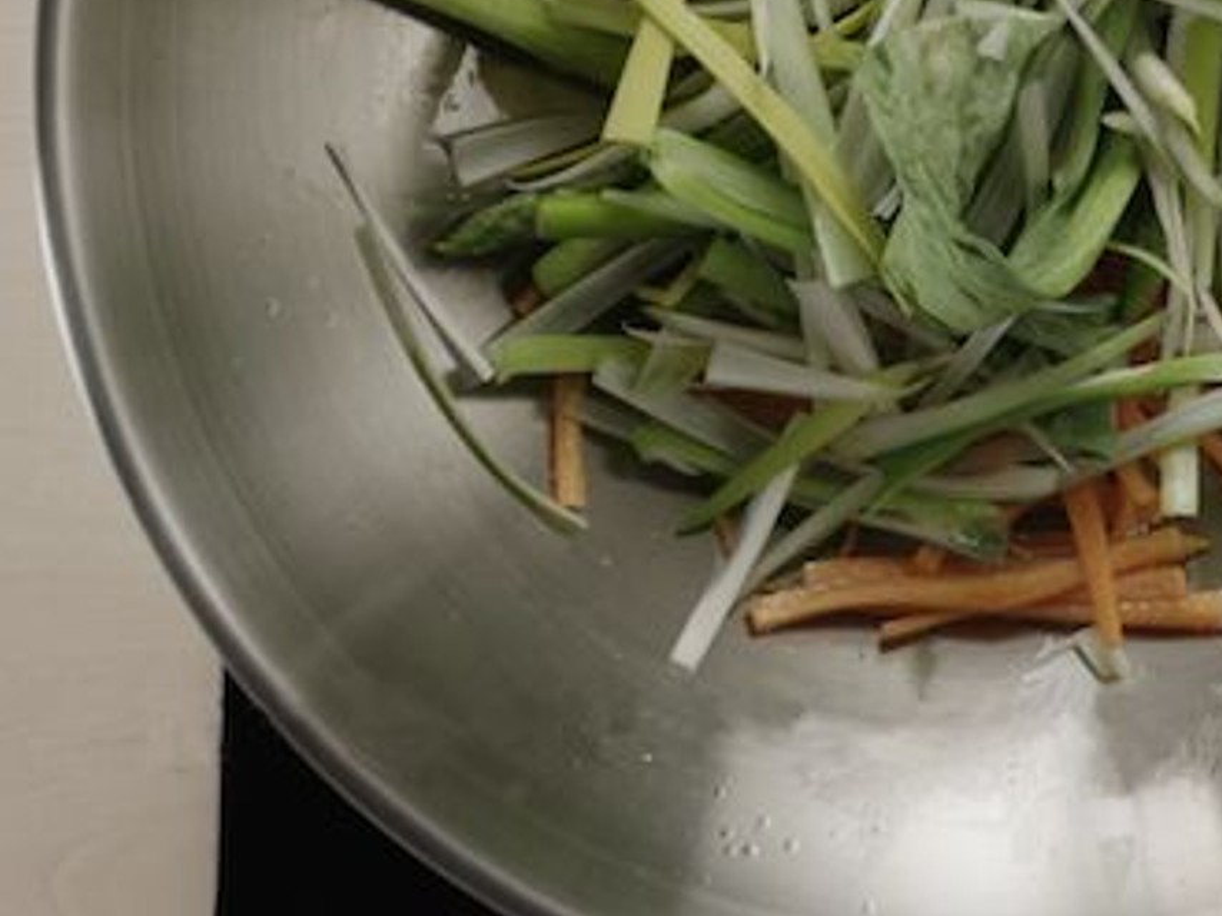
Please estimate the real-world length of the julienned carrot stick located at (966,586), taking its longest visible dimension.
approx. 3.4 inches
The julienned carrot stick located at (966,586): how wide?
approx. 0.3 inches
